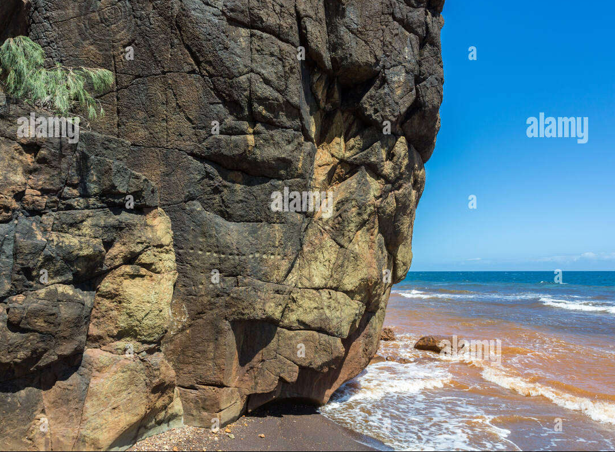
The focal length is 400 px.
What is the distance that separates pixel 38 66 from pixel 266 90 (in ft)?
10.8

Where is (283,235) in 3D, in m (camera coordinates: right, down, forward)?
(-0.44, 0.17, 7.34)

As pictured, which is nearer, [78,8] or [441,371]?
[78,8]

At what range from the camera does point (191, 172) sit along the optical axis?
21.6 ft

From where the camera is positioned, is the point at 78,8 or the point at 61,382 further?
the point at 78,8

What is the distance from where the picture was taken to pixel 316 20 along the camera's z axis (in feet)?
24.8

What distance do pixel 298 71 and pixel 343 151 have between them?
2.15 meters

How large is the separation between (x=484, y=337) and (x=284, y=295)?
44.9 ft

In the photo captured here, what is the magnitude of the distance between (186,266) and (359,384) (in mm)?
6408

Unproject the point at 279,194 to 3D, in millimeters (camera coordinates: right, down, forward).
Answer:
(-517, -571, 7279)

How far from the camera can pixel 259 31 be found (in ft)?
22.7

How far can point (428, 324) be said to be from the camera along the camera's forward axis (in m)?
21.0

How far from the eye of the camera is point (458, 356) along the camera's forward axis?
14.1 m

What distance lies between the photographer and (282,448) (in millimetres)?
6772

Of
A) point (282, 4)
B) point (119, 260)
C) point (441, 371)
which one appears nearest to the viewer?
point (119, 260)

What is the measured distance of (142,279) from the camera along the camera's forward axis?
19.9 feet

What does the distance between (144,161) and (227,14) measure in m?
2.82

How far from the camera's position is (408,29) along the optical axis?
29.3 feet

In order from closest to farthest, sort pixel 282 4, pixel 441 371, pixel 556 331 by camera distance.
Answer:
pixel 282 4
pixel 441 371
pixel 556 331

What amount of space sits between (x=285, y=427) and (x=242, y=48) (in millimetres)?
6838

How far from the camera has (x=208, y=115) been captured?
6590 millimetres

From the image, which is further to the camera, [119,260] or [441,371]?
[441,371]

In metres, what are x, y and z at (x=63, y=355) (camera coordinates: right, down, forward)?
(-3.11, 1.65, 5.02)
